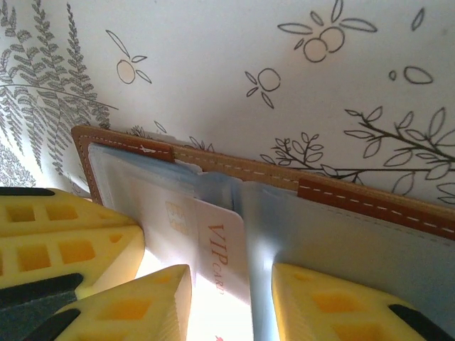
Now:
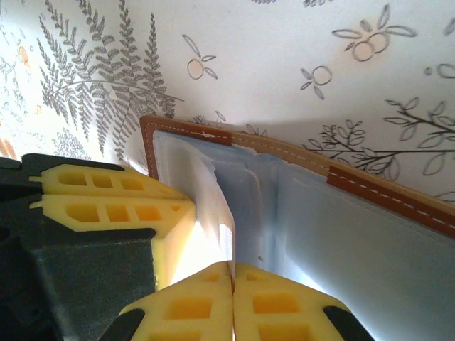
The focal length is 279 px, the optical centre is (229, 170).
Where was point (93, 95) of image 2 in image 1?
[19, 101]
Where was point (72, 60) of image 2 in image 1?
out of view
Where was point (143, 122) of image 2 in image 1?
[75, 134]
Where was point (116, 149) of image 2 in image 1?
[54, 163]
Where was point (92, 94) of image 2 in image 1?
[17, 101]
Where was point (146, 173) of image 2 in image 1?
[89, 190]
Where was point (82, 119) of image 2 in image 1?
[12, 129]
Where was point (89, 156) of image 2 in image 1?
[26, 170]
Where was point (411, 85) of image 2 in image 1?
[373, 92]
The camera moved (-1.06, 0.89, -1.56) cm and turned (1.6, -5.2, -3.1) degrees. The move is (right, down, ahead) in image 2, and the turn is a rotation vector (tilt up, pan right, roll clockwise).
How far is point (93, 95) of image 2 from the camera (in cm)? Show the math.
In image 1: (19, 101)
Lens distortion: small
Corrected for the turn = (19, 101) rotated by (-1.6, 5.2, 3.1) degrees = (61, 103)
Disparity in x = 61 - 93 = -32 px
Pixels from centre = 61 - 229 = -168 px
Depth = (focal length * move right - pixels from centre * move ahead) / disparity = (279 * (-1.06) - (-168) * (-1.56)) / (-32) = (-295.74 - 262.08) / (-32) = -557.82 / (-32) = 17.4 cm
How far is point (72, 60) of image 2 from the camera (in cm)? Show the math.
In image 1: out of view, so can't triangulate
Estimated depth: about 16.9 cm
